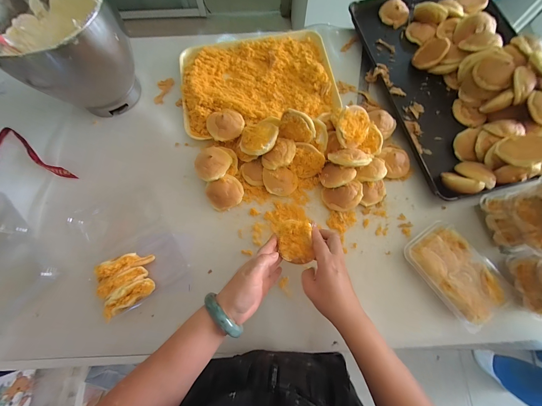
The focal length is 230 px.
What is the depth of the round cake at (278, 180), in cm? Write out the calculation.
Edges: (262, 182), (298, 182)
Physical size ≈ 7.7 cm
Apparent size = 298 - 262 = 36 px
Depth = focal length × physical size / apparent size = 230 × 7.7 / 36 = 49.2 cm
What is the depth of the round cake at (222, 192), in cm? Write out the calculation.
Edges: (209, 200), (242, 185)
Physical size ≈ 7.9 cm
Apparent size = √((242 - 209)² + (200 - 185)²) = 36 px
Depth = focal length × physical size / apparent size = 230 × 7.9 / 36 = 50.5 cm
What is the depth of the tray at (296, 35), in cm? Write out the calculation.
Edges: (182, 98), (330, 62)
Physical size ≈ 38.4 cm
Apparent size = √((330 - 182)² + (98 - 62)²) = 152 px
Depth = focal length × physical size / apparent size = 230 × 38.4 / 152 = 58.1 cm
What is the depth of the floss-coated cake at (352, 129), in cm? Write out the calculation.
Edges: (352, 105), (352, 148)
Physical size ≈ 9.0 cm
Apparent size = 148 - 105 = 43 px
Depth = focal length × physical size / apparent size = 230 × 9.0 / 43 = 48.1 cm
